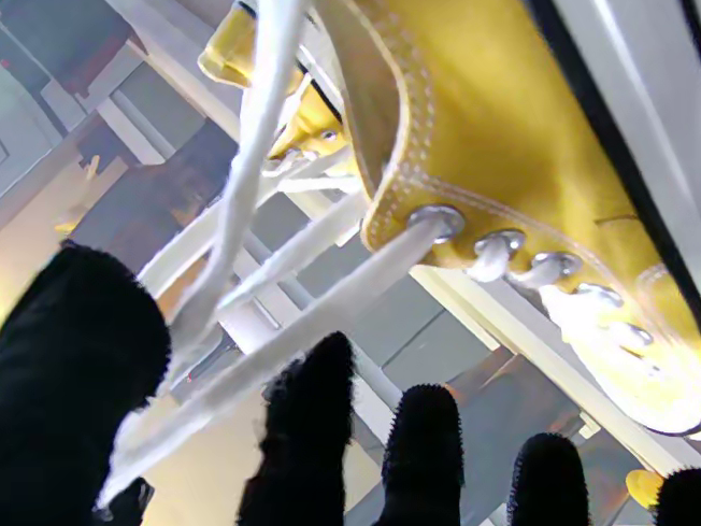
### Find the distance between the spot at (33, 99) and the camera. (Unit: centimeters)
91.6 centimeters

